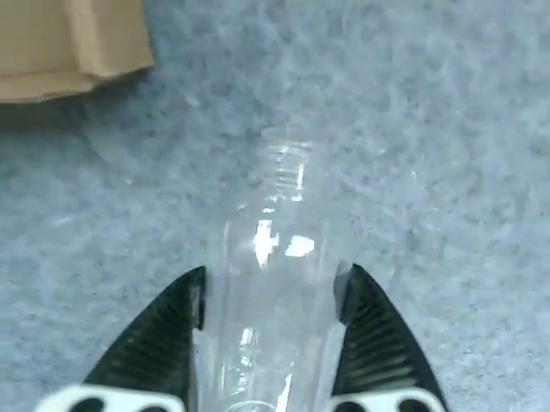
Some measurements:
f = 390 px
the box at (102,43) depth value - 94 mm
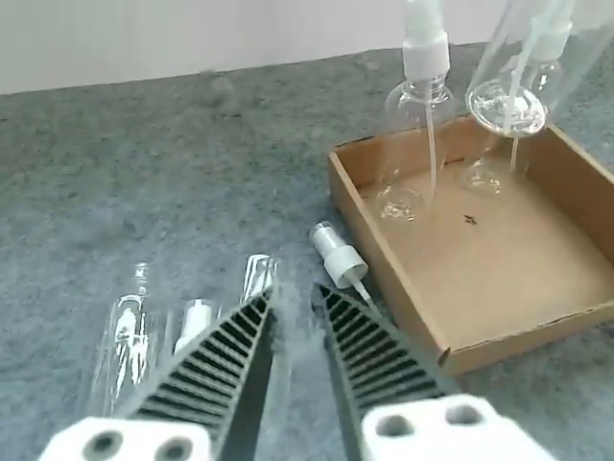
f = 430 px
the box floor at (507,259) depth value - 277 mm
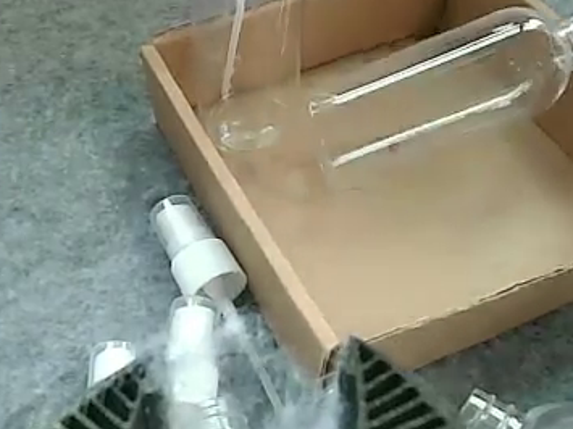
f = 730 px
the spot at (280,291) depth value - 224 mm
